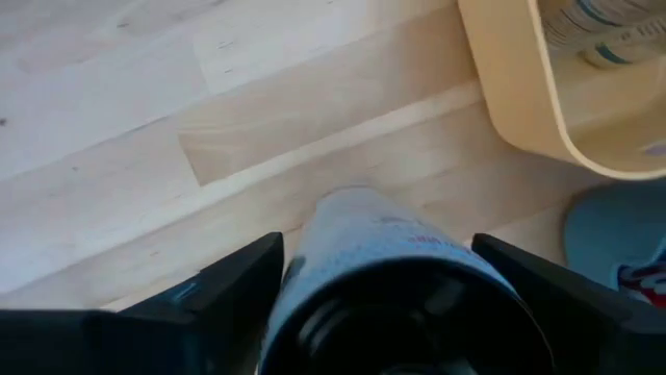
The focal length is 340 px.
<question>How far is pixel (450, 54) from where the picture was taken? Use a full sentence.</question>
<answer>From the look of it, pixel (450, 54) is 0.208 meters from the camera.</answer>
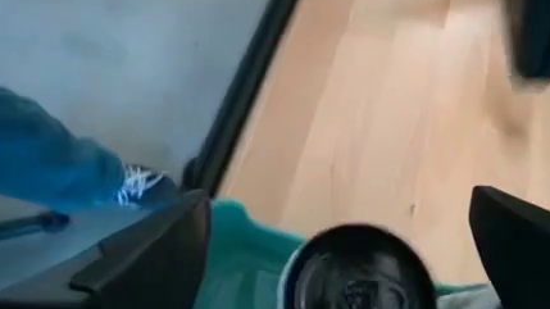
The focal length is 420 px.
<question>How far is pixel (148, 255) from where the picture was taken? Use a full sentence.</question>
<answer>From the look of it, pixel (148, 255) is 0.073 meters from the camera.</answer>
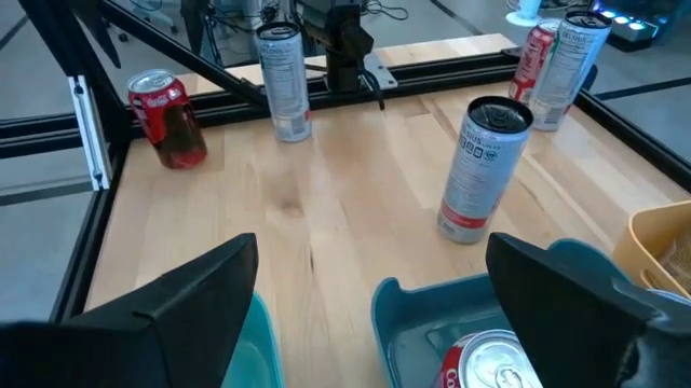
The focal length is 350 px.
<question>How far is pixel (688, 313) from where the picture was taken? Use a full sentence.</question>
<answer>From the look of it, pixel (688, 313) is 0.061 meters from the camera.</answer>
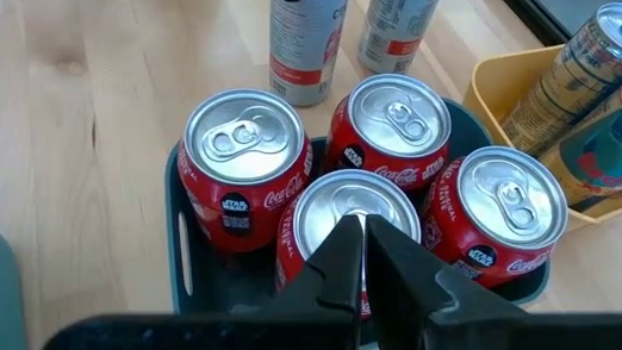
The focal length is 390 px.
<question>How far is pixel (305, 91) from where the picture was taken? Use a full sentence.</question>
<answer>From the look of it, pixel (305, 91) is 0.335 meters from the camera.</answer>
